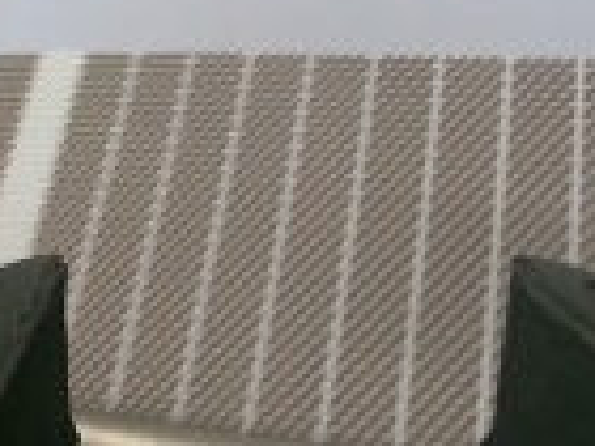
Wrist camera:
**Question:** Depth to pixel column 329, row 256, please. No need to be exact.
**Answer:** 0.17 m, roughly.

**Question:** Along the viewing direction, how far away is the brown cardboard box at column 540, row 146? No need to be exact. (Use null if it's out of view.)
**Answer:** null

**Question:** What's the distance from my viewpoint to pixel column 571, row 303? No need to be exact.
**Answer:** Roughly 0.09 m.

**Question:** Depth estimate for the striped placemat at column 499, row 172, please. No need to be exact. (Use null if it's out of view.)
**Answer:** Its depth is about 0.18 m.

